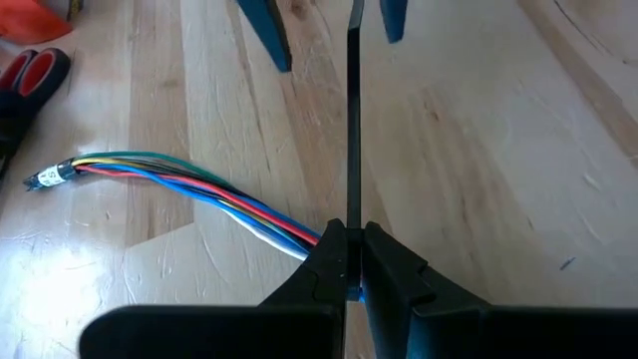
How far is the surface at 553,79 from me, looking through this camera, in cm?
12.0 cm.
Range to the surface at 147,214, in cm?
16.8 cm.
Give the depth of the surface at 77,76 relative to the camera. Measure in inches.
9.7 in.
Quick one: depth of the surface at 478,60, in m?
0.134 m.
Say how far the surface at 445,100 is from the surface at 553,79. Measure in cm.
3.9 cm.
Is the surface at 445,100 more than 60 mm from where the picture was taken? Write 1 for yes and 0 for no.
1
